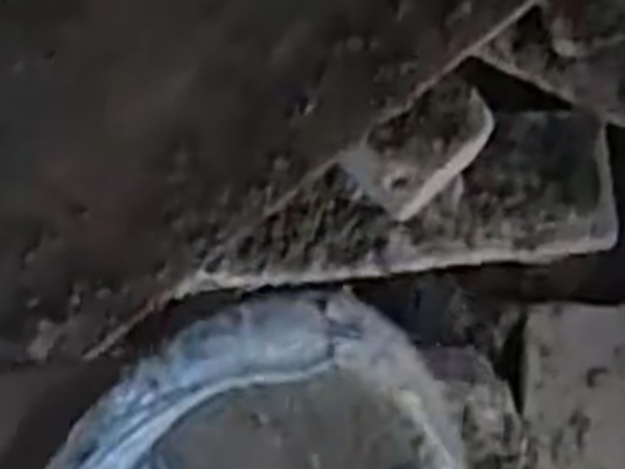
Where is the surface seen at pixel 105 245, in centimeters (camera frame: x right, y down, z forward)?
(-11.7, 0.6, 73.4)

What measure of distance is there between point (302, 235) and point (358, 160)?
0.065 meters

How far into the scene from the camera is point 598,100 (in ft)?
2.730

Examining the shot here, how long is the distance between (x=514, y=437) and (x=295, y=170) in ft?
0.695

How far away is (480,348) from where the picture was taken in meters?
0.864

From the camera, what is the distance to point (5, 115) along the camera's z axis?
2.426 ft

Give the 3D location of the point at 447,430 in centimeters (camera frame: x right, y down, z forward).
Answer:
(5.1, 7.4, 49.6)

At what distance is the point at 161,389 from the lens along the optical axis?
352 millimetres

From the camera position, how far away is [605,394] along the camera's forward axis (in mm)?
831

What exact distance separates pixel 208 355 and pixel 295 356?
0.038 m

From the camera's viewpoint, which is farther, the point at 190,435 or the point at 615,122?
the point at 615,122

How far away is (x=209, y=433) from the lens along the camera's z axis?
53.5 centimetres

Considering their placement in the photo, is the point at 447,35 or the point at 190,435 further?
the point at 447,35

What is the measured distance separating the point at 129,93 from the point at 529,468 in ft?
1.130

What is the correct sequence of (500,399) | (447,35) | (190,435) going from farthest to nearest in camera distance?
(500,399), (447,35), (190,435)

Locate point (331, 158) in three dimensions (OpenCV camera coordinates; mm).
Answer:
(10, -43, 739)

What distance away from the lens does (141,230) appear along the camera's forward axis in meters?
0.732

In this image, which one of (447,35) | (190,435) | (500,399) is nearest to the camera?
(190,435)

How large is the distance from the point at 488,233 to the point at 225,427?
31.8 cm

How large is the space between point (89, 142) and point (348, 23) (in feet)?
0.523

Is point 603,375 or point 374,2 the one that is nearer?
point 374,2

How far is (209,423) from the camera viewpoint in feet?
1.755

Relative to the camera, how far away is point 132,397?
349mm
